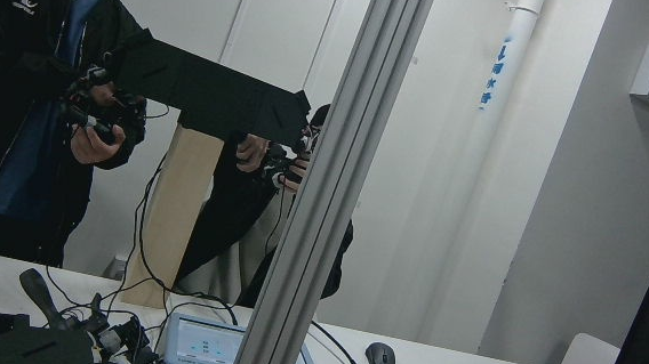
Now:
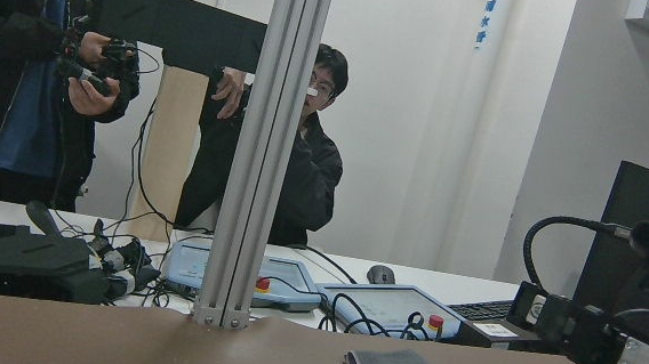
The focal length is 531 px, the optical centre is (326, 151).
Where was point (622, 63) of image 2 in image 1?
[624, 136]
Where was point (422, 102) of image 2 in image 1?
[421, 155]
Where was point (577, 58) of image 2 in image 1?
[581, 129]
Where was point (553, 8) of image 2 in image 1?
[560, 77]
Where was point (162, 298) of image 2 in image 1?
out of view
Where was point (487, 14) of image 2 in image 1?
[493, 76]
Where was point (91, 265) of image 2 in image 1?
[92, 360]
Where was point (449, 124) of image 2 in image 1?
[447, 181]
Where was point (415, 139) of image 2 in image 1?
[411, 192]
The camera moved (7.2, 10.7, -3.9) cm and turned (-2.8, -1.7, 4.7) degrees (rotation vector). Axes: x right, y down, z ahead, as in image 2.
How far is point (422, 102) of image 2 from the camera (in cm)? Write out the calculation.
In image 1: (421, 155)
Lens distortion: small
With the camera's turn undone = (421, 155) rotated by (2.8, 1.7, -4.7) degrees = (436, 121)
Shift in y = 121 − 102 = 19 px
Pixels from centre = 121 − 151 = -30 px
Depth = (focal length × move down − pixels from centre × move ahead) / shift = (531 × 10.7 − (-30) × (-3.9)) / 19 = (5681.7 − 117) / 19 = 5564.7 / 19 = 292.9 cm
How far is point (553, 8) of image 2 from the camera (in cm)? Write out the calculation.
In image 1: (560, 77)
Lens distortion: small
With the camera's turn undone = (560, 77) rotated by (2.8, 1.7, -4.7) degrees = (573, 29)
Shift in y = 29 − 8 = 21 px
Pixels from centre = 29 − 151 = -122 px
Depth = (focal length × move down − pixels from centre × move ahead) / shift = (531 × 10.7 − (-122) × (-3.9)) / 21 = (5681.7 − 475.8) / 21 = 5205.9 / 21 = 247.9 cm
